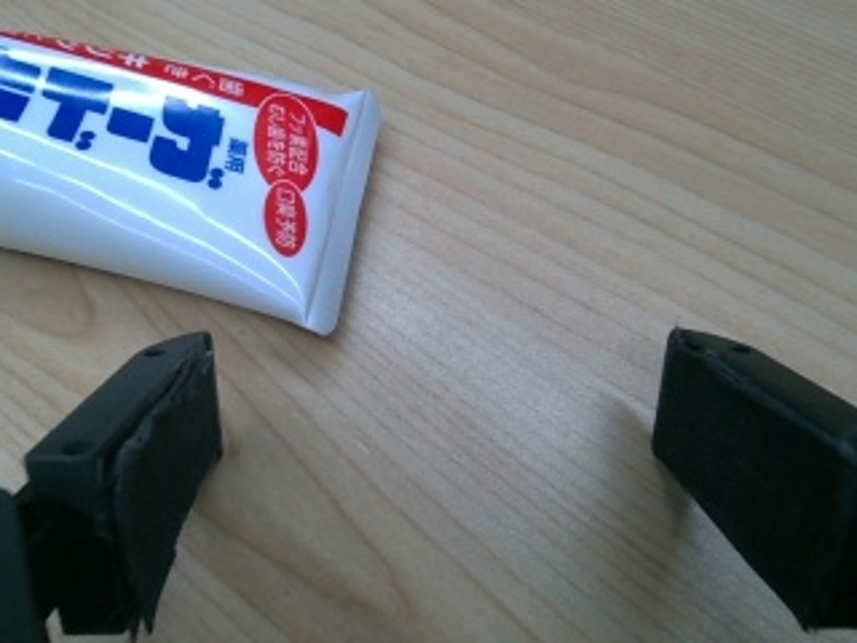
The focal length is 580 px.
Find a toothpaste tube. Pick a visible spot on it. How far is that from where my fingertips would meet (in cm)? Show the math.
Where the fingertips would meet: pixel (433, 355), depth ≈ 11.2 cm
Toothpaste tube: pixel (148, 167), depth ≈ 10.6 cm
Ahead = object depth - fingertip depth = 10.6 - 11.2 = -0.6 cm
Right of the fingertips ≈ -5.2 cm
Down from the fingertips ≈ -3.4 cm
Straight-line distance = sqrt(ahead^2 + right^2 + down^2) = sqrt((-0.6)^2 + (-5.2)^2 + (-3.4)^2) = 6.2 cm
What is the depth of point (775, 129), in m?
0.14
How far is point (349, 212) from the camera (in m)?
0.12
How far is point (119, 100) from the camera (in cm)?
11.0
